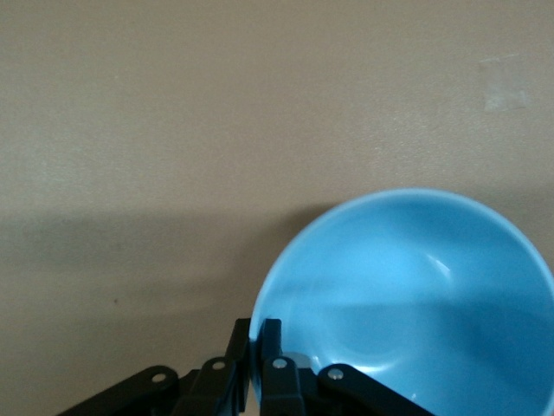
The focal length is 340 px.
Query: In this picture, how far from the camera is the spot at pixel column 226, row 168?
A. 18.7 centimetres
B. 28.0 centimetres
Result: A.
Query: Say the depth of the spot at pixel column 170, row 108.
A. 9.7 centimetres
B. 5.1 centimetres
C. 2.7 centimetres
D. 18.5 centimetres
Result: D.
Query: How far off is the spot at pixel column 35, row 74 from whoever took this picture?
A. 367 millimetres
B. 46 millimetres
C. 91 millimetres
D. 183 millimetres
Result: D.
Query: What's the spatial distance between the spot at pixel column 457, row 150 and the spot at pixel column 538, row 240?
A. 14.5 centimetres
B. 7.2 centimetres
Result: B.
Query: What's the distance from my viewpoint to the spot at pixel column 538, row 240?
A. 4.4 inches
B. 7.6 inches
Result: B.
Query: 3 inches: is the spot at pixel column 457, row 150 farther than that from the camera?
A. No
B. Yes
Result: B.
